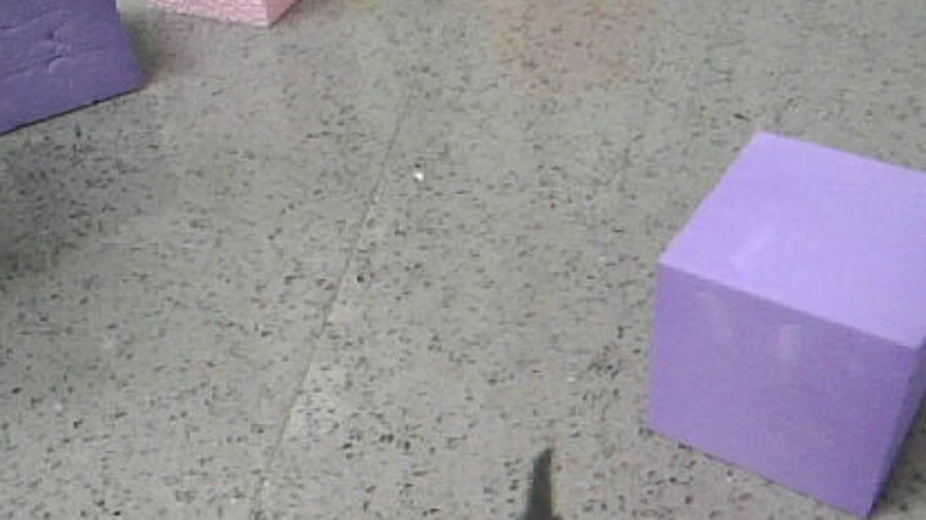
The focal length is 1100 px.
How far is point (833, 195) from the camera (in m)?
0.264
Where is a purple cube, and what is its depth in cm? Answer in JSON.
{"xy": [813, 277], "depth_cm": 24.4}
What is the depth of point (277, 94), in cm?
42.2
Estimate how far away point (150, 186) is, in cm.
38.4
